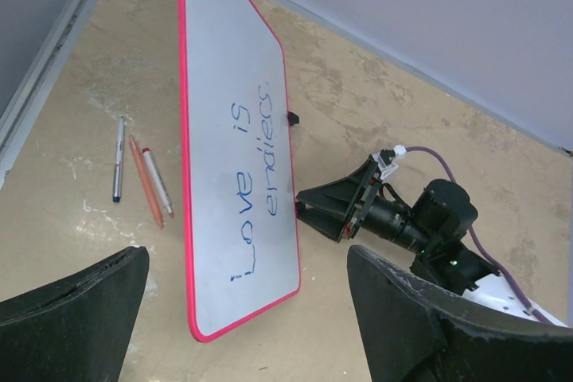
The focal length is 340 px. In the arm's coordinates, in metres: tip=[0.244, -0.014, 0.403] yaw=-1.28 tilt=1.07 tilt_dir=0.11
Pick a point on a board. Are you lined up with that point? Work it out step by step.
Board: pixel (235, 159)
Where the gripper would land if lowered vertically: (198, 259)
Offset right in the picture ≈ 0.046 m
Offset up in the picture ≈ 0.112 m
Picture right, in the arm's axes = (cos(yaw), sin(yaw)) = (cos(-1.28), sin(-1.28)) = (0.287, -0.958)
Picture up, in the arm's axes = (-sin(yaw), cos(yaw)) = (0.958, 0.287)
Move = offset right × picture right + offset up × picture up = 0.046 × (0.287, -0.958) + 0.112 × (0.958, 0.287) = (0.120, -0.012) m
Goal = tip + move = (0.244, -0.014) + (0.120, -0.012) = (0.364, -0.026) m
Length of the move = √(0.120² + (-0.012)²) = 0.121 m
Lined up (within 0.02 m)? 0.121 ≥ 0.02, so no
